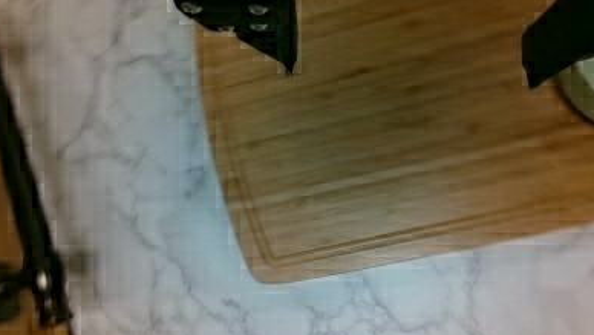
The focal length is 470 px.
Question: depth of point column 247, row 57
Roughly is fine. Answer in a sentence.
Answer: The z-distance from the camera to point column 247, row 57 is 0.44 m.

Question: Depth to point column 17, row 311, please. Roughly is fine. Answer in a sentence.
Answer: The estimated depth of point column 17, row 311 from the camera is 0.38 m.

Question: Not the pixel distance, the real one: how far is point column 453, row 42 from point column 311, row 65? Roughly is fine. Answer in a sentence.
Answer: Point column 453, row 42 and point column 311, row 65 sit about 0.13 m from each other.

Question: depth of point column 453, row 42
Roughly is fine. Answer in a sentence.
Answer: The distance between the lens and point column 453, row 42 is 0.41 m.

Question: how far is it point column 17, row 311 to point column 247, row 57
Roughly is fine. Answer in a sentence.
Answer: The Euclidean distance from point column 17, row 311 to point column 247, row 57 measures 0.28 m.

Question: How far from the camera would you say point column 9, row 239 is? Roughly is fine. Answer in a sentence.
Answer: In camera coordinates, point column 9, row 239 has a depth of 0.41 m.

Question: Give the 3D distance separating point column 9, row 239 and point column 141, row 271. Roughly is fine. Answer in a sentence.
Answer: Point column 141, row 271 lies at a distance from point column 9, row 239 of about 0.11 m.

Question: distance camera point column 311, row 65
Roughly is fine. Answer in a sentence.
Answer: The picture puts point column 311, row 65 at a depth of 0.43 m.

